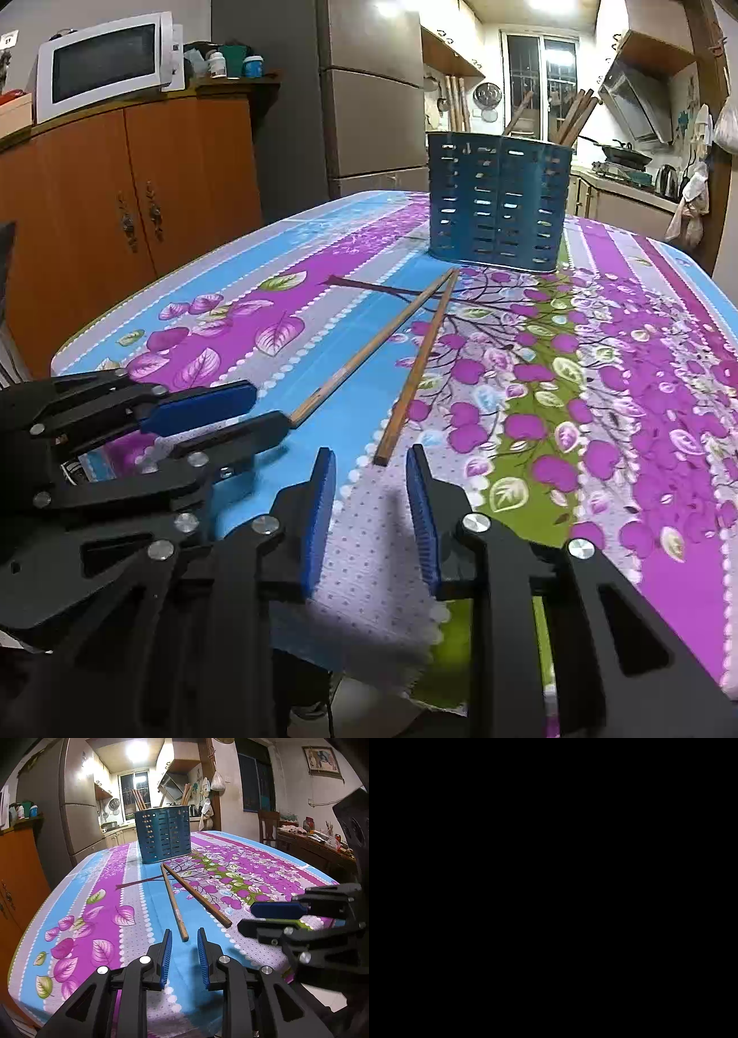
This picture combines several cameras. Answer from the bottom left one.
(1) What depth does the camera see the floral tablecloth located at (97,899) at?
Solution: Around 23.3 centimetres.
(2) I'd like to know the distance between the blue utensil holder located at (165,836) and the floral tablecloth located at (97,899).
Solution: That's roughly 22.1 centimetres.
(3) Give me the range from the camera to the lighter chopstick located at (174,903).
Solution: 19.9 centimetres from the camera.
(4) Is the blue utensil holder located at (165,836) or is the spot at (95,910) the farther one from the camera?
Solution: The blue utensil holder located at (165,836) sits farther back.
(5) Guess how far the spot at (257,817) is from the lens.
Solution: It's 160.5 centimetres away.
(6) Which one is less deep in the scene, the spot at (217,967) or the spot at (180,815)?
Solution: The spot at (217,967) is nearer the lens.
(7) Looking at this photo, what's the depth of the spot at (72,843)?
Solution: About 64.1 centimetres.
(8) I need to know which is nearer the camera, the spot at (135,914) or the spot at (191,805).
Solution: The spot at (135,914) is nearer the lens.
